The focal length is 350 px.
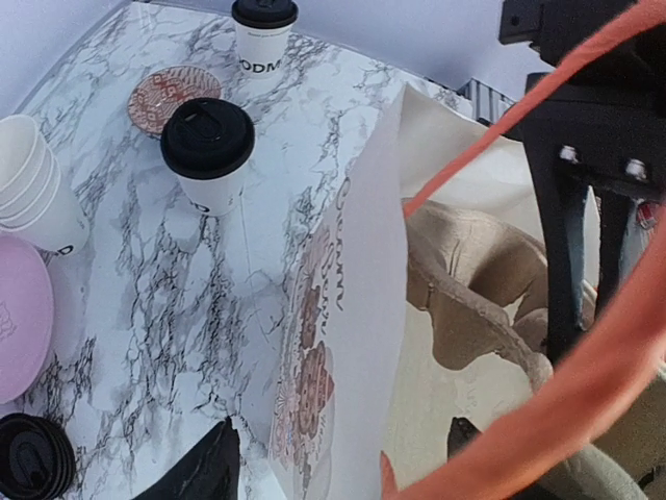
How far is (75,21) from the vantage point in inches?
16.11

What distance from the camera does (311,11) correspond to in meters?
0.550

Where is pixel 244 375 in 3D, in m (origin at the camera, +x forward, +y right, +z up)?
(0.335, -0.097, -0.120)

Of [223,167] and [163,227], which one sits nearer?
[223,167]

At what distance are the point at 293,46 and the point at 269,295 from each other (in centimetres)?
41.9

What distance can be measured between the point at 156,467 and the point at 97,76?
550 mm

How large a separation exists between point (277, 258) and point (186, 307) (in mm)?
113

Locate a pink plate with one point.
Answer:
[21, 313]

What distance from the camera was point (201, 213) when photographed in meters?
0.382

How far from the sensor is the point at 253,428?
1.044 ft

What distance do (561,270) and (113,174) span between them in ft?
1.507

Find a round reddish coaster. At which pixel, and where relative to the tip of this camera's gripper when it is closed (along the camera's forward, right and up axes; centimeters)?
(174, 97), offset (31.1, -22.3, 26.8)

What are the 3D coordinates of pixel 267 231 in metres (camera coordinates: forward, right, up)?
(0.393, -0.081, 0.029)

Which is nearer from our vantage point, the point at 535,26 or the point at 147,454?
the point at 535,26

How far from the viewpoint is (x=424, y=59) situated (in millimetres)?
597

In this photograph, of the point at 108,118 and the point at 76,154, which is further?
the point at 108,118

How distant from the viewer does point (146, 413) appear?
0.297m

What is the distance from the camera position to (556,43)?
0.063 metres

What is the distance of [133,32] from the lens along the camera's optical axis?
1.501 feet
